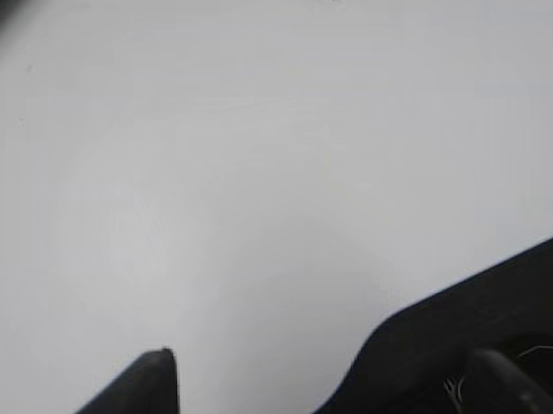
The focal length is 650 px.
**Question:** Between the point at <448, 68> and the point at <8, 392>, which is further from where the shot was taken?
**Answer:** The point at <448, 68>

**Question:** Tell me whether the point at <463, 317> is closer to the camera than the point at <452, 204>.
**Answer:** No

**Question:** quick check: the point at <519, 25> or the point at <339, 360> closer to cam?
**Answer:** The point at <339, 360>

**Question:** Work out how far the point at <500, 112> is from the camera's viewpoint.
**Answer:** 335 mm

